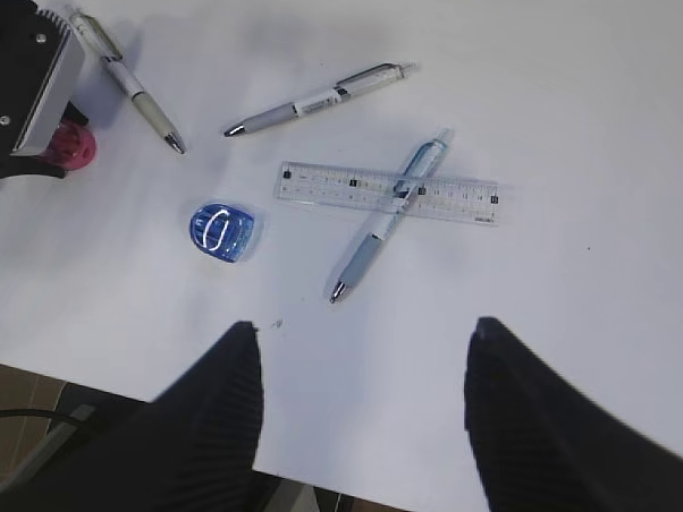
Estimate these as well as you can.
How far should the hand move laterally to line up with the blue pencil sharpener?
Left: 3.6 in.
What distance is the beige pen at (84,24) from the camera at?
About 16.6 in.
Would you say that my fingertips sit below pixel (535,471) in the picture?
No.
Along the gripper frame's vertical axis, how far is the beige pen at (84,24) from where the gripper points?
Up: 1.3 in.
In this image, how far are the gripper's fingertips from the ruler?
About 11.2 in.
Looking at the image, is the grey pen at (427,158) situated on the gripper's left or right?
Right.
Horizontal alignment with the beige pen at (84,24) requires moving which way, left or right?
Left.
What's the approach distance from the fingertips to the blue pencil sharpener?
About 9.8 in.
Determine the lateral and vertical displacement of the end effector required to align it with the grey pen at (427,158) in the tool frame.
Right: 2.1 in, down: 2.0 in.
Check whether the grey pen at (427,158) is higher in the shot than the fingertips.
Yes.
